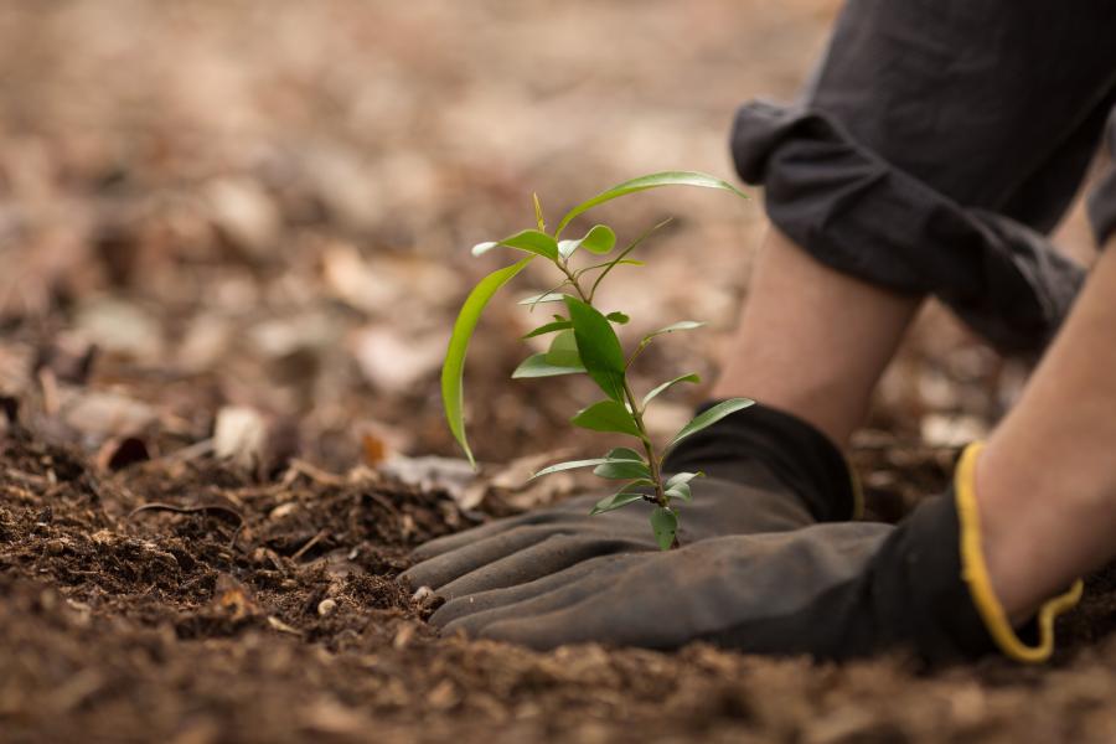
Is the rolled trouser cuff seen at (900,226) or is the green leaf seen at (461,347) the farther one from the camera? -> the rolled trouser cuff
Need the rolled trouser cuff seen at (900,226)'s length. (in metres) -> 0.169 metres
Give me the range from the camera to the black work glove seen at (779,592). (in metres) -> 0.574 metres
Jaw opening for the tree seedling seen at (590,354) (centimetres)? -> 9.7 centimetres
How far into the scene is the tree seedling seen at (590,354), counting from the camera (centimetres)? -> 60.2 centimetres
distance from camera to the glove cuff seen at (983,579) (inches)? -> 21.7 inches
